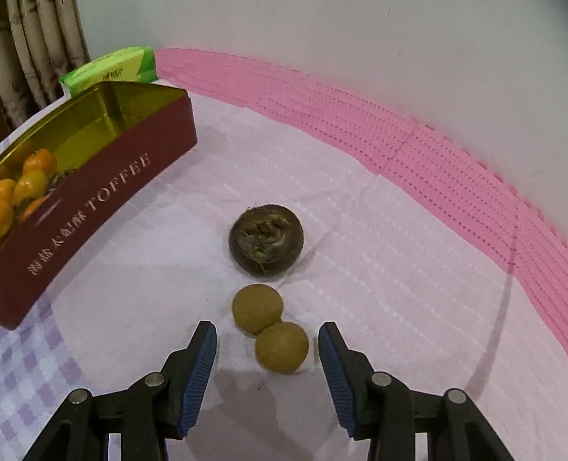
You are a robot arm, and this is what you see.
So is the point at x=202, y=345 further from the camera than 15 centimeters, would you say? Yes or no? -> no
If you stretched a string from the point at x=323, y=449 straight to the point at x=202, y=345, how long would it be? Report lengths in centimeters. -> 7.9 centimeters
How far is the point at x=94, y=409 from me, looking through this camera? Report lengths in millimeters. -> 53 millimeters
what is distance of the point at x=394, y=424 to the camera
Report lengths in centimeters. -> 5.3 centimeters
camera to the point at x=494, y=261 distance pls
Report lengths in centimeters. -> 17.1 centimeters
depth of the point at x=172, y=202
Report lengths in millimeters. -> 182 millimeters
